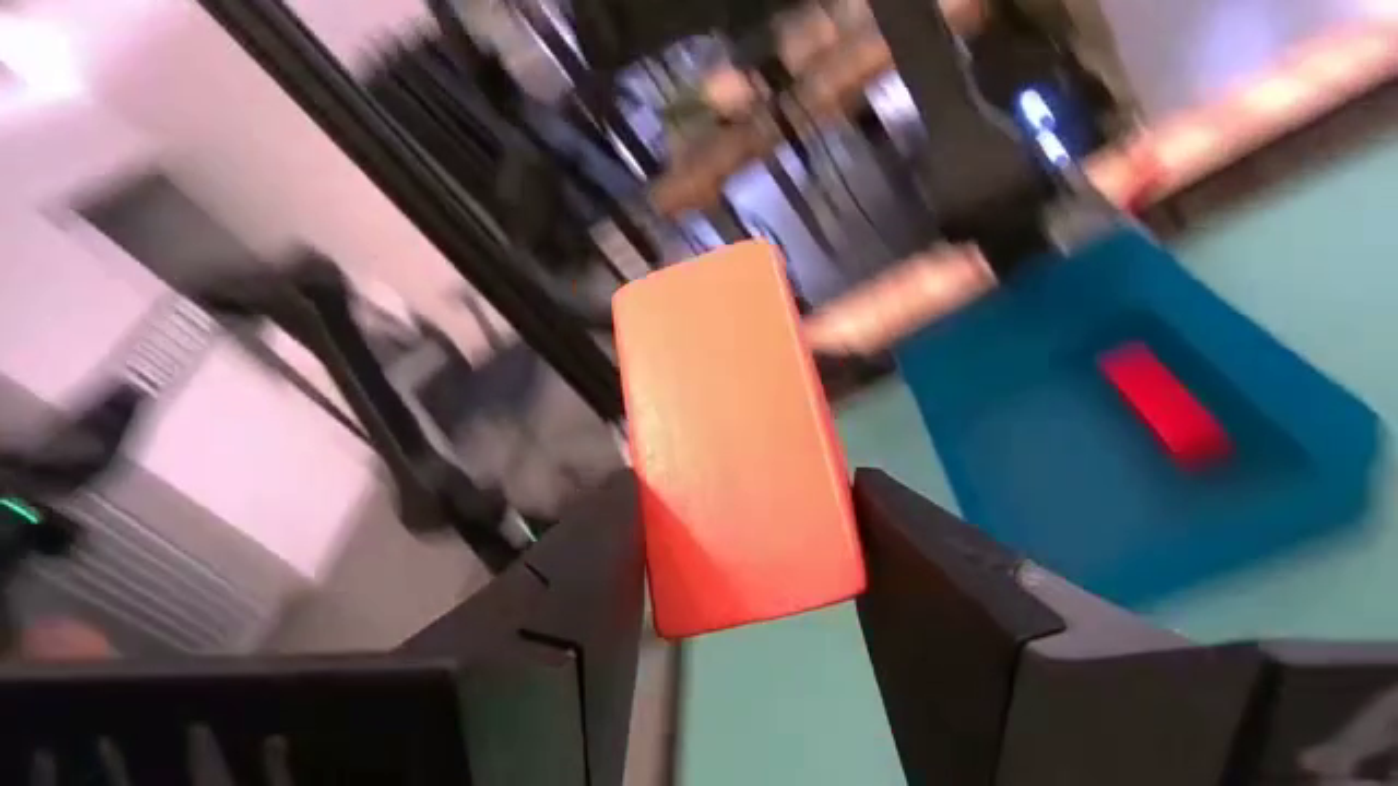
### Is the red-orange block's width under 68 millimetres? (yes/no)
yes

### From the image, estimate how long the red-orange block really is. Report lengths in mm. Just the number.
54

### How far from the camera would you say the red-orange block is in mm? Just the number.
101

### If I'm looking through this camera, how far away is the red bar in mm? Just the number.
442

